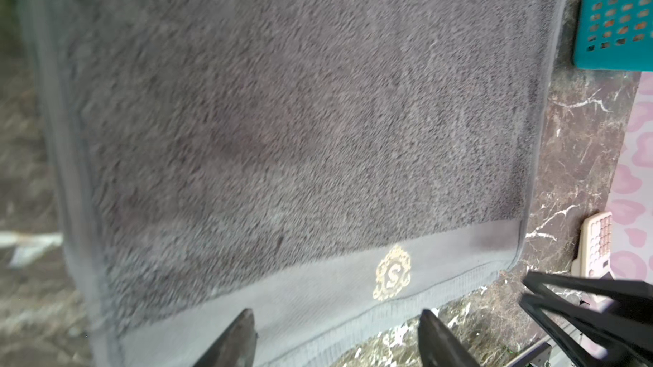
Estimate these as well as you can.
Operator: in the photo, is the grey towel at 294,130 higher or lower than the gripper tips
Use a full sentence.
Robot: In the photo, the grey towel at 294,130 appears higher than the gripper tips.
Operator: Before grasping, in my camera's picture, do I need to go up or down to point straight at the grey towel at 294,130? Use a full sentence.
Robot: In my own camera frame, to point at the grey towel at 294,130 I have to go up.
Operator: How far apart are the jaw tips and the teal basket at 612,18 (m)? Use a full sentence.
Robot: The straight-line distance between the gripper tips and the teal basket at 612,18 is 0.435 m.
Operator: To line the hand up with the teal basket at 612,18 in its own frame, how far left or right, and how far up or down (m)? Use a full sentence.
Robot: The alignment correction needed for the teal basket at 612,18 in gripper coordinates is 0.324 m to the right and 0.124 m up.
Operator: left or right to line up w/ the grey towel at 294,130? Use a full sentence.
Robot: With respect to the fingers, the grey towel at 294,130 is located on the left.
